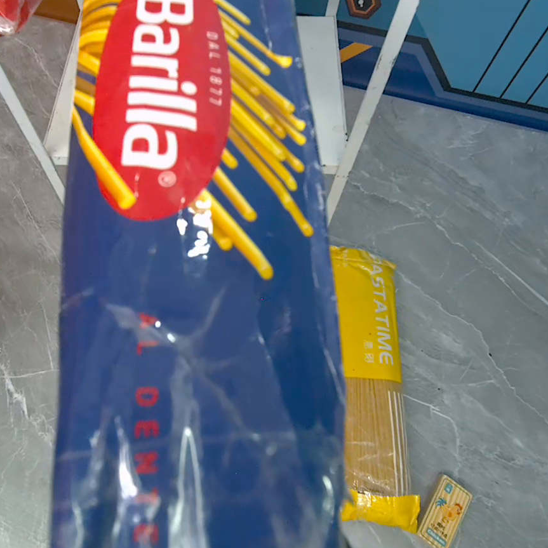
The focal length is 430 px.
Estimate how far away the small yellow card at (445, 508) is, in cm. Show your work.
True span ≈ 6.0 cm
Opposite edges: (428, 544), (458, 483)
Span in the image = √((458 - 428)² + (544 - 483)²) = 68 px
Distance = focal length × true span / span in the image = 430 × 6.0 / 68 = 37.9 cm
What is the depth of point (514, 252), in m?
0.54
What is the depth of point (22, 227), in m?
0.57
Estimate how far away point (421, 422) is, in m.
0.45
